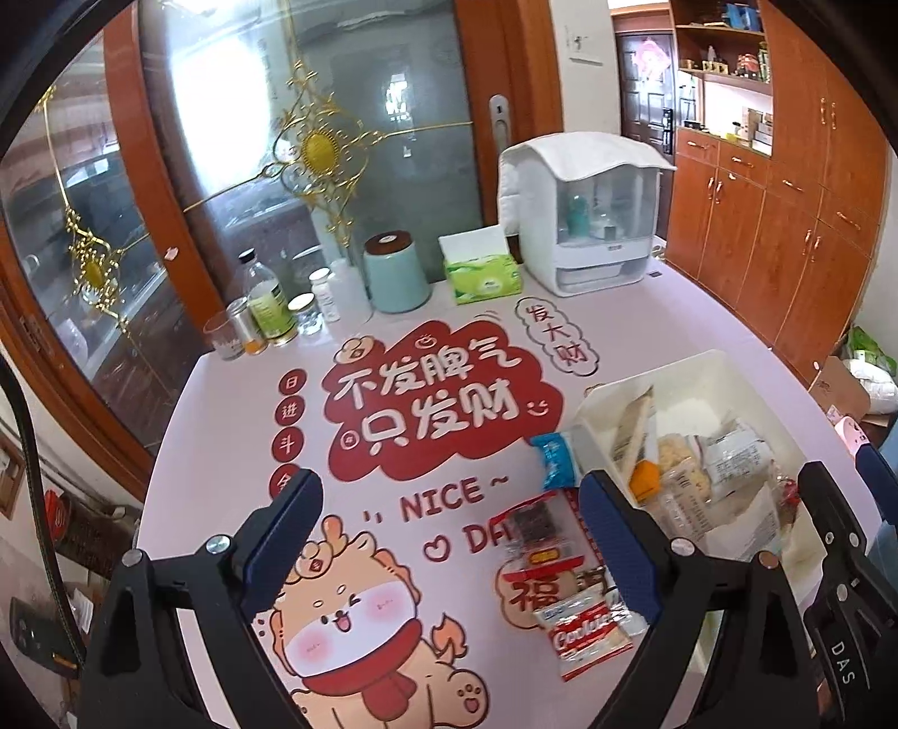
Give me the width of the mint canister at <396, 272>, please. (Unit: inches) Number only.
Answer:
4.1
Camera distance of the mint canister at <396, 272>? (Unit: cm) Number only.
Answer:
58.8
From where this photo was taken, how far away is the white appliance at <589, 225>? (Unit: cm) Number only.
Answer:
52.3
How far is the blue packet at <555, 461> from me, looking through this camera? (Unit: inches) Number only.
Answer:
14.2
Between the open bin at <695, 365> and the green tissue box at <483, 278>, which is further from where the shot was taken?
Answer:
green tissue box
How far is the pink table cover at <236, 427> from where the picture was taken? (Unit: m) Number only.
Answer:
0.491
